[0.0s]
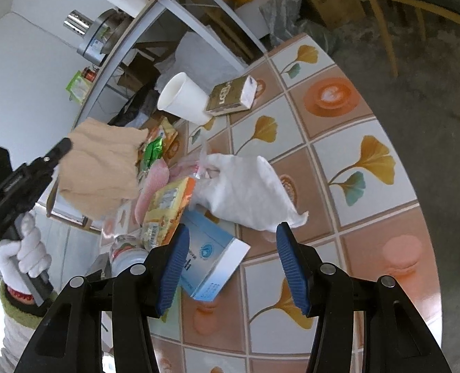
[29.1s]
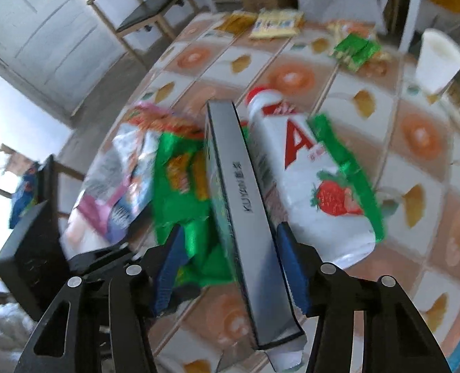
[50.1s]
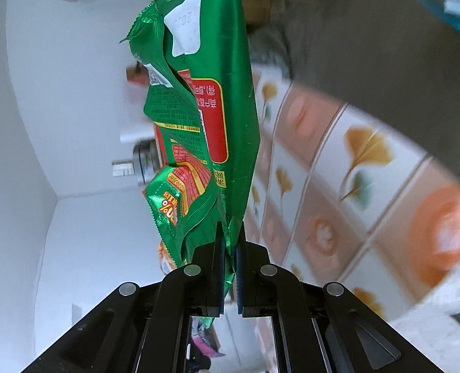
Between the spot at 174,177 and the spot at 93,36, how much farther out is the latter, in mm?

1147

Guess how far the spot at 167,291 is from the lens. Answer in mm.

65

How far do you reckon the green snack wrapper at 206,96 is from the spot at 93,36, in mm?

2247

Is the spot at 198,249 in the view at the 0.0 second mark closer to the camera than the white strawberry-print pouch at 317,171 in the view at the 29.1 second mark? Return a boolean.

False

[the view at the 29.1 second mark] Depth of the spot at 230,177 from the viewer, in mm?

140

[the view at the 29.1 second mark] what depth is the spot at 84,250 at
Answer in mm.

266

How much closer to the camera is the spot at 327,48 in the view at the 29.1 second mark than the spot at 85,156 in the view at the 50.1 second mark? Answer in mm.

1795

